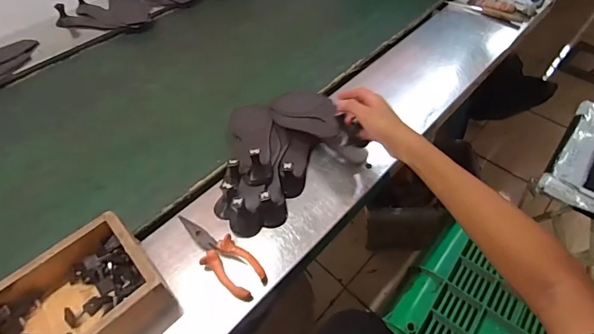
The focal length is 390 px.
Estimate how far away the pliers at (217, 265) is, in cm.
54.2
